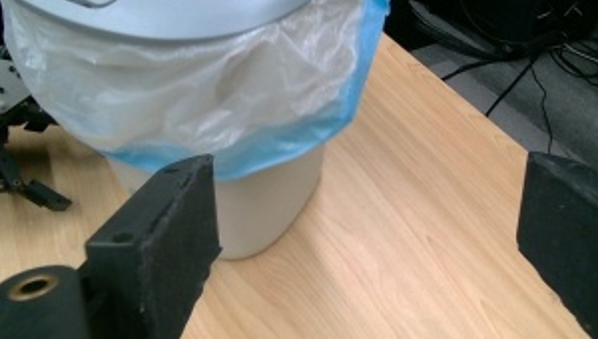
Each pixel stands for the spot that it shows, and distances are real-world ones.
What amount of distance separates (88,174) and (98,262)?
0.440 meters

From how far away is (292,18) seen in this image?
0.227 metres

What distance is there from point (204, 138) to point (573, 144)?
154.1 cm

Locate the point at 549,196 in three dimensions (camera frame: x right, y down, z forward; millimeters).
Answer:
(51, 6, 85)

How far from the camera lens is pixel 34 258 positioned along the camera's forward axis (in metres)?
0.404

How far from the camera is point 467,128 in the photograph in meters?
0.516

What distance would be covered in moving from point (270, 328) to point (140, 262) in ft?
1.052

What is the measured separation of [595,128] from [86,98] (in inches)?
66.93

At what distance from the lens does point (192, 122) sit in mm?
244

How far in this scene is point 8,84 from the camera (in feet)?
1.228

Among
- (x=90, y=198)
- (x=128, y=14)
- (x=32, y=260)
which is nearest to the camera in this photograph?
(x=128, y=14)

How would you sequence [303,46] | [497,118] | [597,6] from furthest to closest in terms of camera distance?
1. [597,6]
2. [497,118]
3. [303,46]

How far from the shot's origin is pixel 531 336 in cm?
35.8

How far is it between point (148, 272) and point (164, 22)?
17.1 centimetres

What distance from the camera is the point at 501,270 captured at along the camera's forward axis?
396mm

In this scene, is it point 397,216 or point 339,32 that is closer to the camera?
point 339,32

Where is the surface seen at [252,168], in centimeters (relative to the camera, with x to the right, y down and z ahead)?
(-2.7, -0.1, 26.1)

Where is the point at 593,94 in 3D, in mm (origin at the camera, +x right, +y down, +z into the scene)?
(1145, -290, 1588)

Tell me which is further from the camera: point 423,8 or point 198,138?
point 423,8

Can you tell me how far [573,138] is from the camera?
1439 millimetres

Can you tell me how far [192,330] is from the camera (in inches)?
14.32

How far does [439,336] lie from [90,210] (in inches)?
13.50

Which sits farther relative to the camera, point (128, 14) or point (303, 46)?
point (303, 46)
